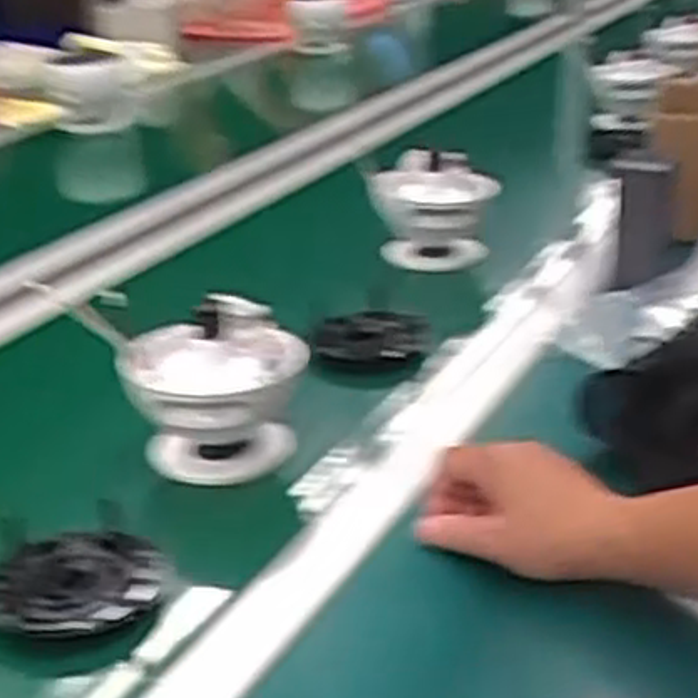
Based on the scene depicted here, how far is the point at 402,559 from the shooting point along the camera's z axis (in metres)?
0.720

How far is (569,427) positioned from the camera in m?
0.824

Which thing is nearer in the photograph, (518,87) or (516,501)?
(516,501)

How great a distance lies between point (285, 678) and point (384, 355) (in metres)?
0.420

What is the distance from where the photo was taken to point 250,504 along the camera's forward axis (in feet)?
2.703

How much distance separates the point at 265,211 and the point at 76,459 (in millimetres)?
467

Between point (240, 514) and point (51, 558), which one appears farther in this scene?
point (240, 514)

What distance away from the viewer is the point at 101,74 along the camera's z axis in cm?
174.3

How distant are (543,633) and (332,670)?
12.2cm

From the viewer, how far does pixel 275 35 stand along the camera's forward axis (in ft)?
7.929

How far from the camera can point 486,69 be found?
2.189 meters

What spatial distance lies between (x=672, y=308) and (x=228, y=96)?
1539 millimetres

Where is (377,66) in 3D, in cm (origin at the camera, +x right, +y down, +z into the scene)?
(6.8, -67.7, 284.5)

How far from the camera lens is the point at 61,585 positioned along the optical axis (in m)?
0.691

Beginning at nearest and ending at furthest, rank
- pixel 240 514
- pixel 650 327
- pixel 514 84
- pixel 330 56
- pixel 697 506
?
pixel 697 506 → pixel 240 514 → pixel 650 327 → pixel 514 84 → pixel 330 56

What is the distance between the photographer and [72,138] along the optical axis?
1782 millimetres

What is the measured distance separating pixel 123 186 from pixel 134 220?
0.550m

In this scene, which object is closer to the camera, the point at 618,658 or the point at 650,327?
the point at 618,658

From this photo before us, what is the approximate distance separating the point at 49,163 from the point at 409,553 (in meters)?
1.207

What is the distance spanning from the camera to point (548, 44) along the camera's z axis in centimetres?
238.3

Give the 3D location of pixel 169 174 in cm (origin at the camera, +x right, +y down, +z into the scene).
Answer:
(-31.7, -30.9, 212.5)

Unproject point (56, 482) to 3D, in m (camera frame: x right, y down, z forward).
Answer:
(-0.263, 0.120, 1.084)

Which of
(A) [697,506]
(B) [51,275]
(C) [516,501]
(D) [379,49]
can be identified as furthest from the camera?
(D) [379,49]
